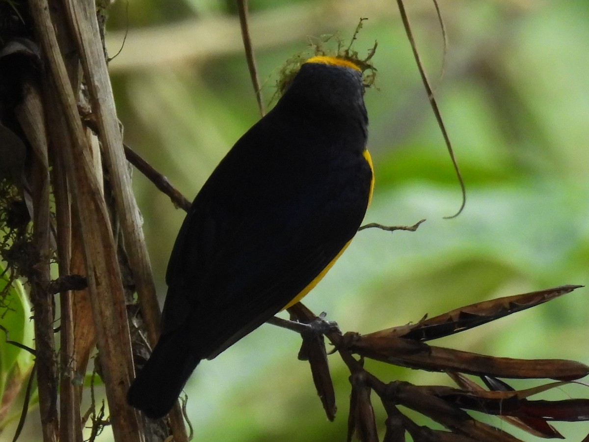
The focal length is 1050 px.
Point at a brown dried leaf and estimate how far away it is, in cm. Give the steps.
Location: (474, 315)
Opposite edges: (366, 335), (580, 285)
Span in pixels = sqrt((580 - 366)^2 + (335 - 285)^2) = 220 px
Physical span ≈ 5.6 cm
Distance = focal length * physical span / span in pixels = 1050 * 5.6 / 220 = 26.7 cm
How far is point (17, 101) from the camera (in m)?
0.280
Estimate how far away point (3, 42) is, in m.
0.284
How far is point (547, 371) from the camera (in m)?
0.257
